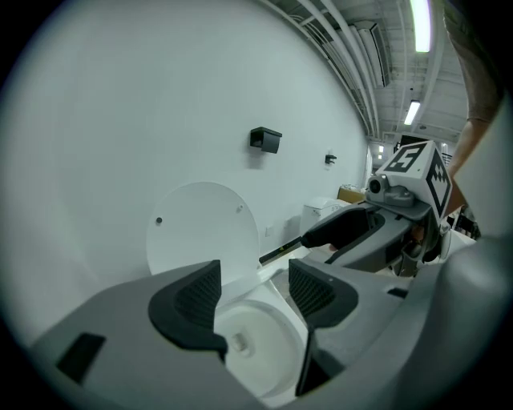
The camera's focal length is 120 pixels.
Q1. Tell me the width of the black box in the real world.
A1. around 19 cm

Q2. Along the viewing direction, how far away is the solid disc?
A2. around 36 cm

